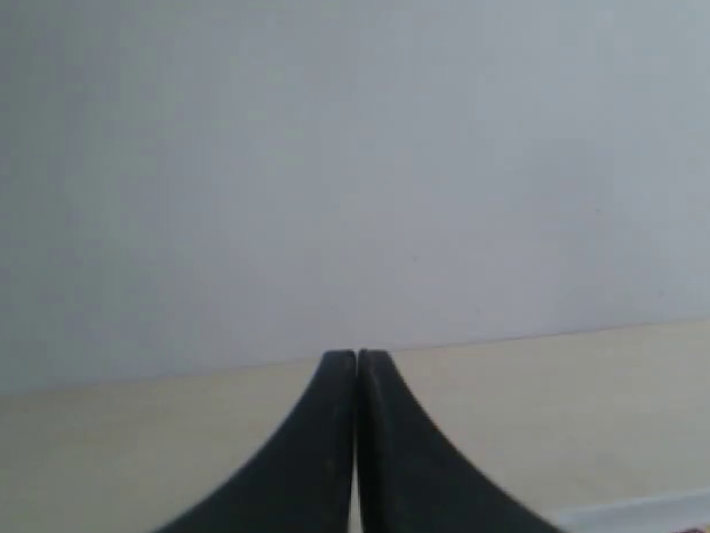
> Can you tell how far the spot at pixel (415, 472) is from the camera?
It's about 74 millimetres away.
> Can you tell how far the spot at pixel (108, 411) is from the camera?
It's about 634 millimetres away.
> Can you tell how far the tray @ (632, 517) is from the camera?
It's about 424 millimetres away.
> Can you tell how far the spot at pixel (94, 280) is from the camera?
It's about 624 millimetres away.
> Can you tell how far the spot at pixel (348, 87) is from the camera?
It's about 571 millimetres away.
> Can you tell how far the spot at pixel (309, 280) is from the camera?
It's about 649 millimetres away.
